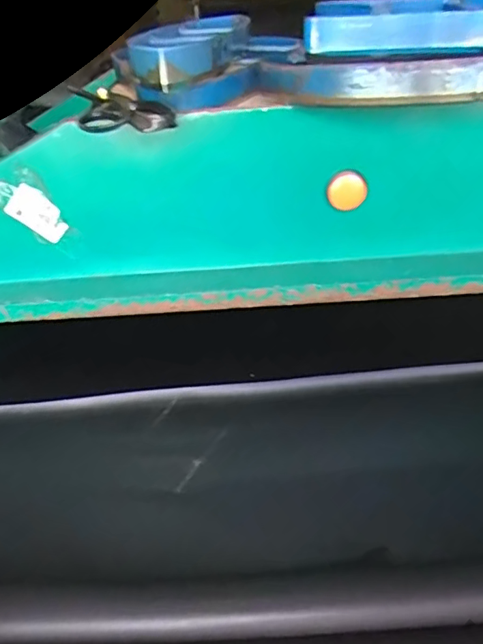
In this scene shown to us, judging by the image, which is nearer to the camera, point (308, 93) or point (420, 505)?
point (420, 505)

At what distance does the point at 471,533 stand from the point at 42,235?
504 millimetres

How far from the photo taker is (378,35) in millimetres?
476

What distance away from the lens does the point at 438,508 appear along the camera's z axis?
418mm

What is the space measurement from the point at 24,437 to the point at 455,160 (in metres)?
0.782

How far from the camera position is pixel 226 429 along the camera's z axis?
53.3 centimetres

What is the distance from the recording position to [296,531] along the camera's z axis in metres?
0.430

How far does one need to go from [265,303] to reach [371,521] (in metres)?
0.252

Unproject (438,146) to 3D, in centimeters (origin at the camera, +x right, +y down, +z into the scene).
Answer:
(32.8, -29.2, 84.6)

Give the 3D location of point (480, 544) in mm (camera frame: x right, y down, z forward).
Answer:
(181, 168, 385)

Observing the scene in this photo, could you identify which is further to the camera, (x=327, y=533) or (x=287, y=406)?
(x=287, y=406)

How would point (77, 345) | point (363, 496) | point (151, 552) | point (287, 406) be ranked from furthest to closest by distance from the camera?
point (77, 345), point (287, 406), point (363, 496), point (151, 552)

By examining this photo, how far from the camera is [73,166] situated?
53.2 cm

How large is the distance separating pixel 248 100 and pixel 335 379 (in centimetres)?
32.1

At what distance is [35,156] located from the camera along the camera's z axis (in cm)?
51.9

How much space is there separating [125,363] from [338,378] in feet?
0.815

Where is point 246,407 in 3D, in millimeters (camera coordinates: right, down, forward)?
(6, 93, 552)

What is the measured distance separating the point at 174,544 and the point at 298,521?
10.6 centimetres

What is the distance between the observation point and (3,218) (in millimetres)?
557

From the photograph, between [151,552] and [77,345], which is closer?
[151,552]

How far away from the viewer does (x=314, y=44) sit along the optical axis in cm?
49.3

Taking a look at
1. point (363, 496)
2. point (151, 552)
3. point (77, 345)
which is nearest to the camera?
point (151, 552)

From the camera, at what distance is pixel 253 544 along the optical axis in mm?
418
